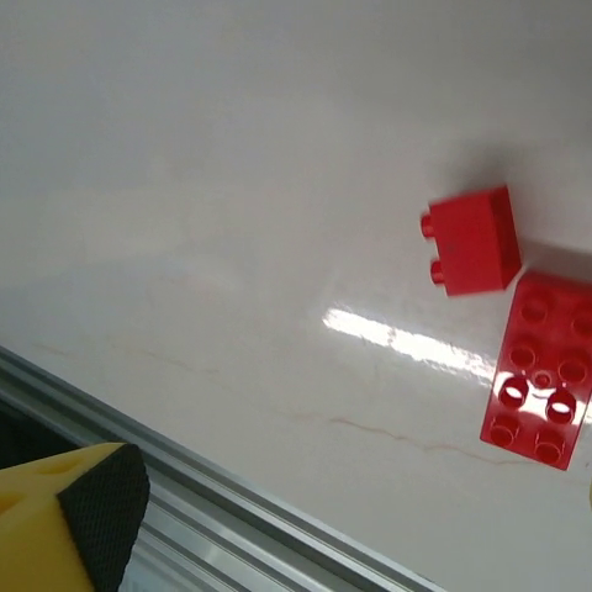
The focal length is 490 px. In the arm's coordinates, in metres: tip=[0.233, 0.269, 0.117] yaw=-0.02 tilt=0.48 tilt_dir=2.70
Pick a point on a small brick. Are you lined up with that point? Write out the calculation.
Small brick: at (474, 238)
Spot straight below the gripper: (486, 316)
Offset right in the image ≈ -0.001 m
Offset up in the image ≈ 0.034 m
Image right, in the arm's axes = (cos(yaw), sin(yaw)) = (cos(-0.02), sin(-0.02)) = (1.000, -0.020)
Image up, in the arm's axes = (-sin(yaw), cos(yaw)) = (0.020, 1.000)
Move = offset right × image right + offset up × image up = -0.001 × (1.000, -0.020) + 0.034 × (0.020, 1.000) = (0.000, 0.034) m
New position = tip + move = (0.233, 0.269) + (0.000, 0.034) = (0.233, 0.303) m
Distance to move = √(0.000² + 0.034²) = 0.034 m
Lined up (within 0.02 m)? 0.034 ≥ 0.02, so no
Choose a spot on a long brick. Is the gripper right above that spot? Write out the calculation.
Long brick: at (550, 368)
Spot straight below the gripper: (486, 316)
Offset right in the image ≈ 0.026 m
Offset up in the image ≈ -0.008 m
Image right, in the arm's axes = (cos(yaw), sin(yaw)) = (cos(-0.02), sin(-0.02)) = (1.000, -0.020)
Image up, in the arm's axes = (-sin(yaw), cos(yaw)) = (0.020, 1.000)
Move = offset right × image right + offset up × image up = 0.026 × (1.000, -0.020) + (-0.008) × (0.020, 1.000) = (0.026, -0.009) m
New position = tip + move = (0.233, 0.269) + (0.026, -0.009) = (0.259, 0.260) m
Distance to move = √(0.026² + (-0.009)²) = 0.028 m
Lined up (within 0.02 m)? 0.028 ≥ 0.02, so no
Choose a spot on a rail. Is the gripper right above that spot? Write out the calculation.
Rail: at (215, 518)
Spot straight below the gripper: (486, 316)
Offset right in the image ≈ -0.156 m
Offset up in the image ≈ -0.157 m
Image right, in the arm's axes = (cos(yaw), sin(yaw)) = (cos(-0.02), sin(-0.02)) = (1.000, -0.020)
Image up, in the arm's axes = (-sin(yaw), cos(yaw)) = (0.020, 1.000)
Move = offset right × image right + offset up × image up = -0.156 × (1.000, -0.020) + (-0.157) × (0.020, 1.000) = (-0.159, -0.154) m
New position = tip + move = (0.233, 0.269) + (-0.159, -0.154) = (0.074, 0.115) m
Distance to move = √((-0.159)² + (-0.154)²) = 0.221 m
Lined up (within 0.02 m)? 0.221 ≥ 0.02, so no
